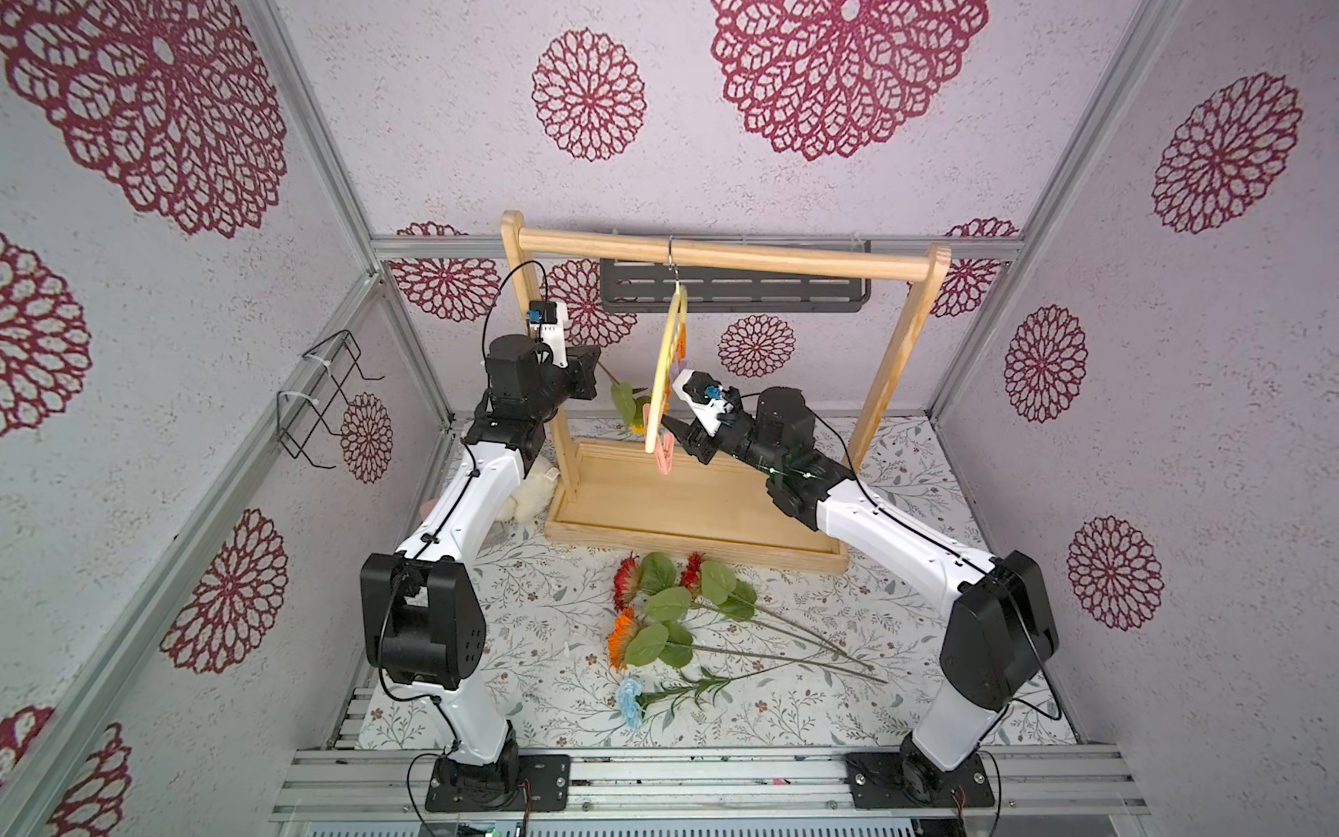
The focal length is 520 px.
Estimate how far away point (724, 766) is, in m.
0.79
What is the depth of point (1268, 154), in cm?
58.4
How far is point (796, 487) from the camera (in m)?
0.61
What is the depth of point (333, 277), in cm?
87.6
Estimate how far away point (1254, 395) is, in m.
0.60
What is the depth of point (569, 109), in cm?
79.6
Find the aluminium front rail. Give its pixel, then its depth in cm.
(1033, 780), 77.5 cm
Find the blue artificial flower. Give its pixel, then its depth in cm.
(630, 699), 78.8 cm
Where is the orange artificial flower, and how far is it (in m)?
(632, 642), 0.818 m
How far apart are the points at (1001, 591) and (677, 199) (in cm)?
76.7
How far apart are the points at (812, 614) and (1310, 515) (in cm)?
60.6
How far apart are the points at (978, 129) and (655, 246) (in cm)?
59.7
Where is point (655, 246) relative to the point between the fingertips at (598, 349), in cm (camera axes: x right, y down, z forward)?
9.7, -8.2, -19.9
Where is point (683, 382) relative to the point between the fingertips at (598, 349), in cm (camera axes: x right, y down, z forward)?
13.2, 8.2, -19.0
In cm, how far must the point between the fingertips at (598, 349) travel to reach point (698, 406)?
26.2
